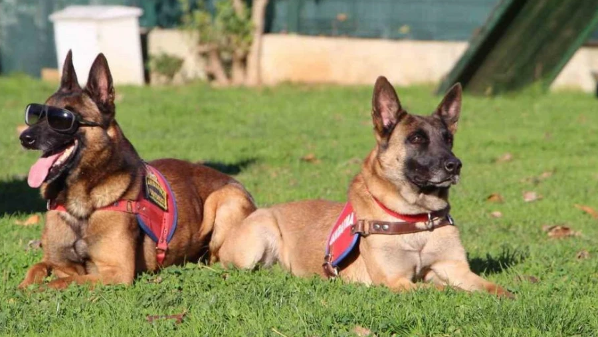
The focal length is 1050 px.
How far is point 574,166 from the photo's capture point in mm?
11571

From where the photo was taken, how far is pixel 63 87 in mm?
6376

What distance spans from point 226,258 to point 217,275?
62cm

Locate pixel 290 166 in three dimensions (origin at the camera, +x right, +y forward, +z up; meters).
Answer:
(-0.10, 11.35, 0.02)

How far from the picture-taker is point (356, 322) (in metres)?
5.22

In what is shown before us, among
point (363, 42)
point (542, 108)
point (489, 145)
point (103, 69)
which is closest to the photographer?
point (103, 69)

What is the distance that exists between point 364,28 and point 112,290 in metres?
14.1

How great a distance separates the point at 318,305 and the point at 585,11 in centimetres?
1131

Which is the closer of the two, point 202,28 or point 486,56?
point 486,56

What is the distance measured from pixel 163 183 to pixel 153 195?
251mm

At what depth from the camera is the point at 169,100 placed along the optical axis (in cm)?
1626

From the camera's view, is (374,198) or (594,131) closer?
(374,198)

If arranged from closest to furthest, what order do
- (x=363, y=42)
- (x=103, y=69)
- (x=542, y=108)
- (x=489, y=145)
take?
(x=103, y=69)
(x=489, y=145)
(x=542, y=108)
(x=363, y=42)

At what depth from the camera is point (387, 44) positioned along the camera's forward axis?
1905 cm

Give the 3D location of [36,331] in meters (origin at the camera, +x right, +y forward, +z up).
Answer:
(-1.30, 5.16, -0.80)

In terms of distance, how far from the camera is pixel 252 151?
1214cm

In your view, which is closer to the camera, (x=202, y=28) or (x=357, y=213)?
(x=357, y=213)

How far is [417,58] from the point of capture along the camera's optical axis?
62.1 feet

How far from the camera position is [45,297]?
19.0ft

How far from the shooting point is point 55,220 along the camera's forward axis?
6322 mm

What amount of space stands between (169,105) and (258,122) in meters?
1.69

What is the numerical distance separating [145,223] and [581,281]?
106 inches

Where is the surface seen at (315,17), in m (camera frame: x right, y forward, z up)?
(0.31, 19.77, 2.84)
